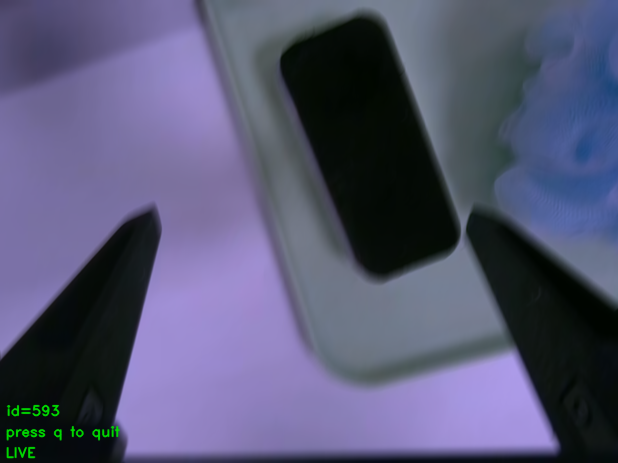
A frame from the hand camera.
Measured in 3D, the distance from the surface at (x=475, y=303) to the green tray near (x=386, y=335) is 0.055 m.
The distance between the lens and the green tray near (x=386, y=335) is 0.253 m.
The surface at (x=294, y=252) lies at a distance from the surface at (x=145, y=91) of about 0.125 m.
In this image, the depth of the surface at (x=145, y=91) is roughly 0.229 m.
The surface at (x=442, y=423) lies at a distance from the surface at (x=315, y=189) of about 0.168 m.
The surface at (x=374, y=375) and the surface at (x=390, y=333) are 0.028 m apart.
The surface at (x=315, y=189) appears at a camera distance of 0.238 m.
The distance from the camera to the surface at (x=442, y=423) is 0.264 m.
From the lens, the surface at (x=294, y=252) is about 0.244 m away.
